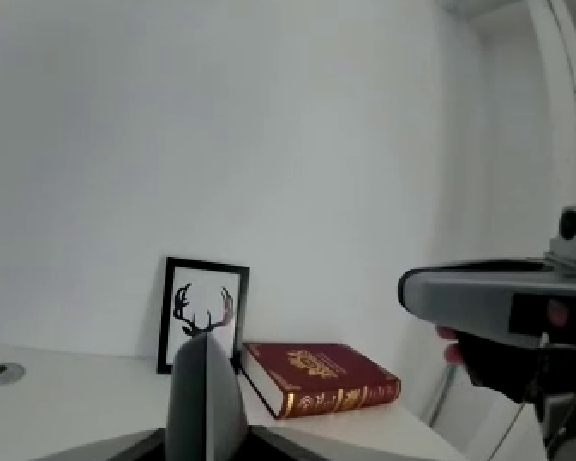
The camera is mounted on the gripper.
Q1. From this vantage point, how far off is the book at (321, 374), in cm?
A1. about 39.9 centimetres

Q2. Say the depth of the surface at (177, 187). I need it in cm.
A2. about 41.1 centimetres

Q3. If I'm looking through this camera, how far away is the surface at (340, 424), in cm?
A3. about 34.1 centimetres

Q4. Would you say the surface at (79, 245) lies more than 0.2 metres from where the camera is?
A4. yep

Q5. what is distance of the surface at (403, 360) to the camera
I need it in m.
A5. about 0.707 metres

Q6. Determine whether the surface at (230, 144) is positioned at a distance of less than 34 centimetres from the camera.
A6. nope

